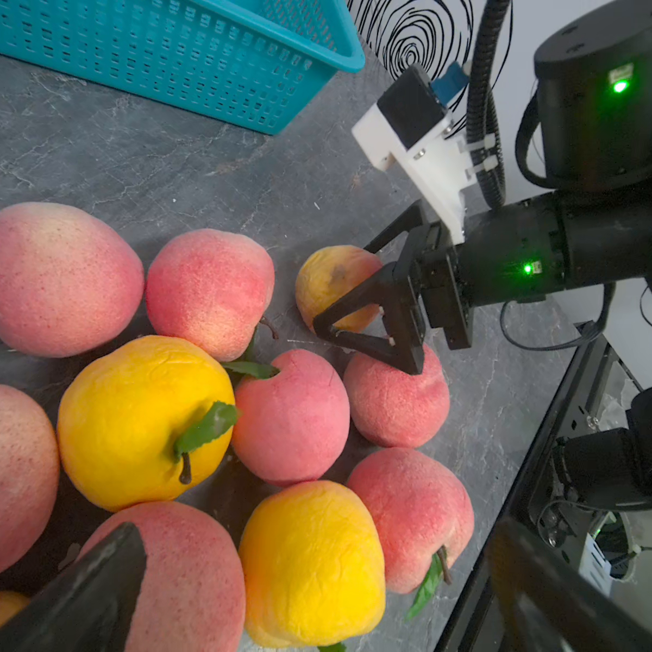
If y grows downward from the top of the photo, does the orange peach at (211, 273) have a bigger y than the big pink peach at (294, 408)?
No.
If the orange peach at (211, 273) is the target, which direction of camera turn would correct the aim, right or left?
Left.
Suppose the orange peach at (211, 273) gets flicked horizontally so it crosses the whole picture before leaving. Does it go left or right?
Right.
